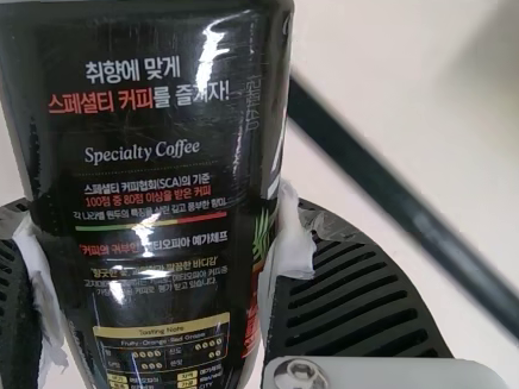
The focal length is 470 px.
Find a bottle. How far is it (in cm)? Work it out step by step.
Position in the image: (158, 201)
Endpoints: (20, 176), (279, 176)
Span in the image = 279 - 20 = 259 px
Actual span ≈ 5.2 cm
Depth = focal length × actual span / span in the image = 470 × 5.2 / 259 = 9.4 cm
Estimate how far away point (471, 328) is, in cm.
25.6
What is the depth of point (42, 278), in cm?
9.7
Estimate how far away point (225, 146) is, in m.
0.09
